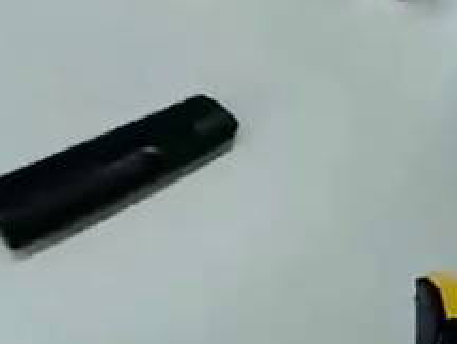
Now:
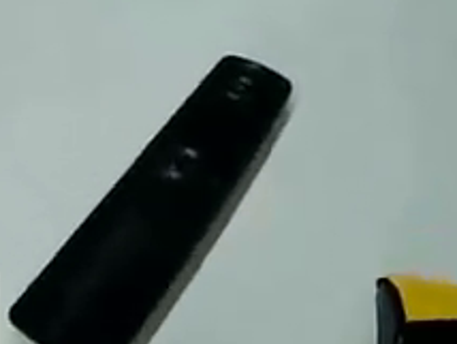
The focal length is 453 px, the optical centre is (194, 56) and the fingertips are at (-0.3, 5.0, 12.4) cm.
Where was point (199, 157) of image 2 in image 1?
[158, 153]
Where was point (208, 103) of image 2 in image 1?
[170, 119]
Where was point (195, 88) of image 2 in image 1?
[165, 108]
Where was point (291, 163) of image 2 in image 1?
[216, 180]
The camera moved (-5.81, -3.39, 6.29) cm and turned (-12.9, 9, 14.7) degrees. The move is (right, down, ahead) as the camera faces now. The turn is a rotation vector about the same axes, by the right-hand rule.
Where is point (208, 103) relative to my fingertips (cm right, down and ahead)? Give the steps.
Match in image 1: (170, 119)
Lens distortion: small
Corrected for the turn = (170, 119) rotated by (12.9, -9, -14.7) degrees = (102, 31)
Parallax in x = 102 - 208 = -106 px
Pixels from centre = 102 - 194 = -92 px
Depth = (focal length * move right - pixels from centre * move ahead) / parallax = (453 * (-5.81) - (-92) * 6.29) / (-106) = (-2631.93 - (-578.68)) / (-106) = -2053.25 / (-106) = 19.4 cm
Right of the camera = (x - centre x) * depth / focal length = (208 - 194) * 19.4 / 453 = 0.6 cm
Down from the camera = (y - centre y) * depth / focal length = (103 - 56) * 19.4 / 453 = 2.0 cm
From the fingertips = (right, down, depth) - fingertips = (0.6, 2.0, 19.4) - (-0.3, 5.0, 12.4) = (0.9, -3.0, 7.0) cm
If I closed now, would that point be between the fingertips? no
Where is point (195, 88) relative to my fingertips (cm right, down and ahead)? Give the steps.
Match in image 1: (165, 108)
Lens distortion: small
Corrected for the turn = (165, 108) rotated by (12.9, -9, -14.7) degrees = (94, 22)
Parallax in x = 94 - 195 = -101 px
Pixels from centre = 94 - 194 = -100 px
Depth = (focal length * move right - pixels from centre * move ahead) / parallax = (453 * (-5.81) - (-100) * 6.29) / (-101) = (-2631.93 - (-629)) / (-101) = -2002.93 / (-101) = 19.8 cm
Right of the camera = (x - centre x) * depth / focal length = (195 - 194) * 19.8 / 453 = 0.0 cm
Down from the camera = (y - centre y) * depth / focal length = (88 - 56) * 19.8 / 453 = 1.4 cm
From the fingertips = (right, down, depth) - fingertips = (0.0, 1.4, 19.8) - (-0.3, 5.0, 12.4) = (0.3, -3.6, 7.4) cm
If I closed now, would that point be between the fingertips? no
